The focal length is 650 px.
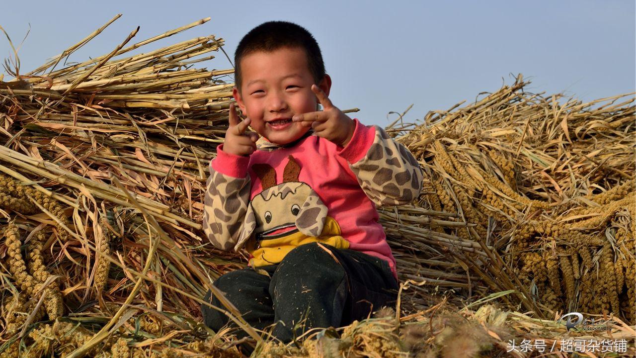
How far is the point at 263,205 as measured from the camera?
264 centimetres

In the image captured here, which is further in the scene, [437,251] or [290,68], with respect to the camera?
[437,251]

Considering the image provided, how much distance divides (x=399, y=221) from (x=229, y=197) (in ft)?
3.91

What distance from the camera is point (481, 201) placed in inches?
160

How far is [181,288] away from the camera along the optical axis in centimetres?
276

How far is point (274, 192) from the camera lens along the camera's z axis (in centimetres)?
263

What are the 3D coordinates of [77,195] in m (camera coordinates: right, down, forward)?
(-1.06, 0.07, 2.88)

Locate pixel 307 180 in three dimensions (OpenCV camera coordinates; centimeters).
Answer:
(-4, 1, 259)

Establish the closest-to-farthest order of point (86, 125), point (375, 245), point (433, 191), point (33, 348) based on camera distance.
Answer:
1. point (33, 348)
2. point (375, 245)
3. point (86, 125)
4. point (433, 191)

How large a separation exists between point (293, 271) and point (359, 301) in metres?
0.27

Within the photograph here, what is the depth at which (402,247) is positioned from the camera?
3.44m

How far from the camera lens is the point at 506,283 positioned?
3.44 meters

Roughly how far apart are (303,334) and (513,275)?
6.62ft

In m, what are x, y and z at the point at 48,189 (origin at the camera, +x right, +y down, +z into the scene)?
(-1.19, 0.05, 2.88)

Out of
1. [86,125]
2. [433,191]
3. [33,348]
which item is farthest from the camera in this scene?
[433,191]

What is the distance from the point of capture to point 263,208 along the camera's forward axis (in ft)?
8.64

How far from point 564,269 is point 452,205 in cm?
72

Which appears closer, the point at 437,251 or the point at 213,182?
the point at 213,182

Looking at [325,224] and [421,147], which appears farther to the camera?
[421,147]

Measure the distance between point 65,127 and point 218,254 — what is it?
3.27 ft

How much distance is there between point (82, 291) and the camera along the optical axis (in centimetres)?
269

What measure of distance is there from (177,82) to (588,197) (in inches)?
103

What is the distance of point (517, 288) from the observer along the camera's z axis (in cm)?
343
